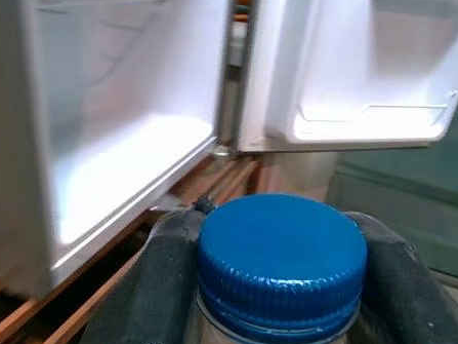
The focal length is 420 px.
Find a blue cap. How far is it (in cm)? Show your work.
Position in the image: (282, 257)
Endpoints: (200, 270), (364, 270)
Span in pixels = 364 - 200 = 164 px
Real span ≈ 2.7 cm
Distance = focal length · real span / span in pixels = 420 · 2.7 / 164 = 6.9 cm
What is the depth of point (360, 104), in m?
0.647
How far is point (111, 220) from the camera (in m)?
0.419
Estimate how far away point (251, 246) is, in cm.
7.1
